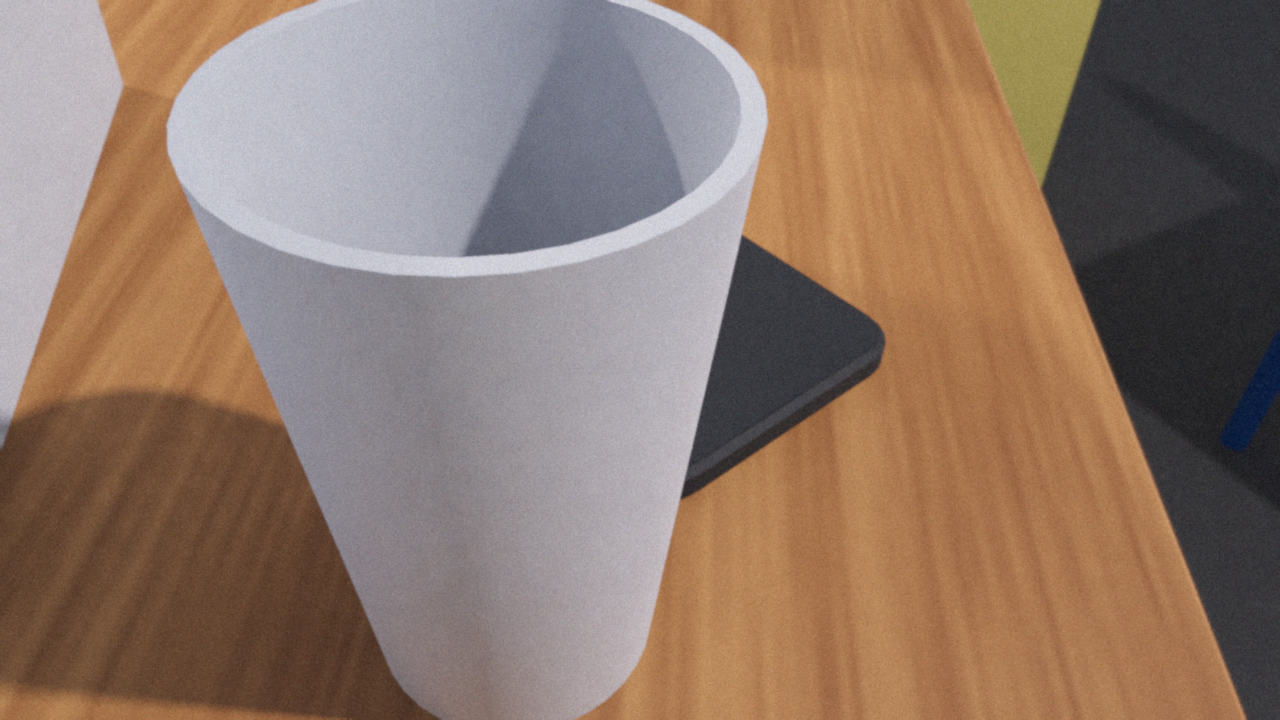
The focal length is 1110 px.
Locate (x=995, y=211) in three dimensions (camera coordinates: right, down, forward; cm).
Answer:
(9.6, -4.0, 29.8)

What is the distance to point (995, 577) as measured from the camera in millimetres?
207

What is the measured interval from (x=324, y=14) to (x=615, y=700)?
4.59 inches

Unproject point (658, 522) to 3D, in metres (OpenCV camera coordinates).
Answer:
(0.003, 0.023, 0.157)

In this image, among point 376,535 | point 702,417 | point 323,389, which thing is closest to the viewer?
point 323,389

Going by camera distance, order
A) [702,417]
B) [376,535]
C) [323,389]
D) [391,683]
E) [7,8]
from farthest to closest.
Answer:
[7,8], [702,417], [391,683], [376,535], [323,389]

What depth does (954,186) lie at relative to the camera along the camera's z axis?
30.6 centimetres

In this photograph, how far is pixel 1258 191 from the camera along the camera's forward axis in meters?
1.61

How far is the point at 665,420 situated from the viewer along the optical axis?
138mm

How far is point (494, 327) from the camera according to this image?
4.35 inches

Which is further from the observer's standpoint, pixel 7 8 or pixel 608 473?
pixel 7 8

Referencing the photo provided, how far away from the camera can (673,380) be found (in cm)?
13.3

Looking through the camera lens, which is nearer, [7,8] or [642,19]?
[642,19]

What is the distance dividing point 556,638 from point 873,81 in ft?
0.80

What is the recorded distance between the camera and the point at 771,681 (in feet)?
0.62

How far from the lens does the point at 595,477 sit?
135 millimetres

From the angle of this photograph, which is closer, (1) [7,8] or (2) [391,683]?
(2) [391,683]

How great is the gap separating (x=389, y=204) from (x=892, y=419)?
122mm

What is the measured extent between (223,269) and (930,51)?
29.9 centimetres

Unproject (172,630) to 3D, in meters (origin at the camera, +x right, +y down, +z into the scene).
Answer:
(-0.082, 0.047, 0.194)

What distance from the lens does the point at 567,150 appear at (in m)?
0.17

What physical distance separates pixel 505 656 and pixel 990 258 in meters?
0.18

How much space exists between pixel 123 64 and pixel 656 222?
29.6 centimetres
